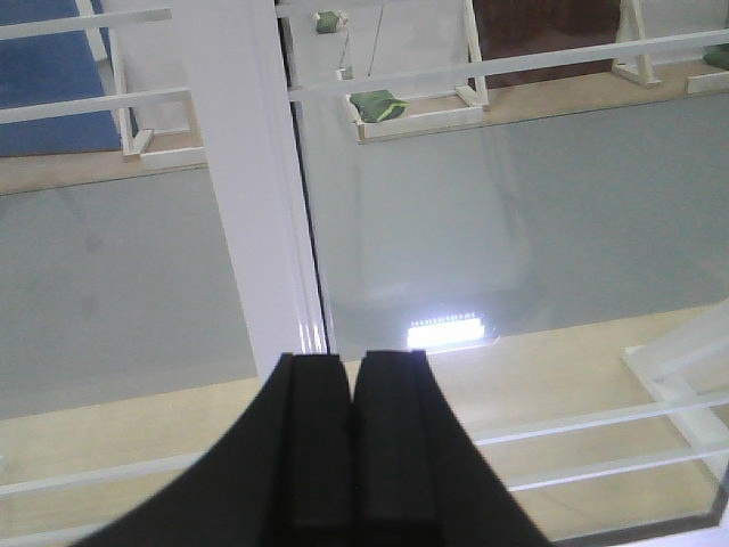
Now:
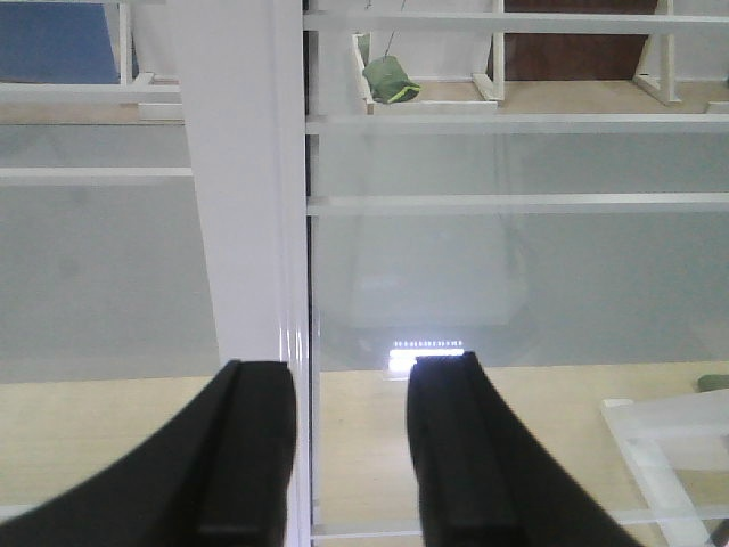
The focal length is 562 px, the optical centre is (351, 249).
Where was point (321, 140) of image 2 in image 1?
[293, 25]
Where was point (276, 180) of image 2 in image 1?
[257, 64]
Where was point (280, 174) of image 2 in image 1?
[261, 58]
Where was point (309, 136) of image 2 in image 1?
[281, 19]
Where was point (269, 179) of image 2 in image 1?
[251, 64]
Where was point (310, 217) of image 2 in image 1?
[294, 104]
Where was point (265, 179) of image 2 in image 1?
[248, 64]
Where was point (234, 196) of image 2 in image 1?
[222, 86]
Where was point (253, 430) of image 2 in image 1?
on the gripper
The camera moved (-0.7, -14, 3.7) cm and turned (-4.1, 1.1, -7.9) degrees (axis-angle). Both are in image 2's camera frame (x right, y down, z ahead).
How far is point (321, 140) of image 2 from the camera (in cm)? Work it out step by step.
Match in image 1: (293, 25)
Lens distortion: small
Corrected for the turn = (293, 25) rotated by (4.1, -1.1, 7.9) degrees = (315, -30)
Parallax in y = -30 - 140 = -170 px
Pixels from centre = -30 - 249 = -279 px
Depth = (focal length · move down - pixels from centre · move ahead) / parallax = (562 · (-14) - (-279) · 3.7) / (-170) = (-7868 - (-1032.3)) / (-170) = -6835.7 / (-170) = 40.2 cm
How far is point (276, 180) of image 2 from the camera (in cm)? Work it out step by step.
Match in image 1: (257, 64)
Lens distortion: small
Corrected for the turn = (257, 64) rotated by (4.1, -1.1, 7.9) degrees = (273, 5)
Parallax in y = 5 - 180 = -175 px
Pixels from centre = 5 - 249 = -244 px
Depth = (focal length · move down - pixels from centre · move ahead) / parallax = (562 · (-14) - (-244) · 3.7) / (-175) = (-7868 - (-902.8)) / (-175) = -6965.2 / (-175) = 39.8 cm
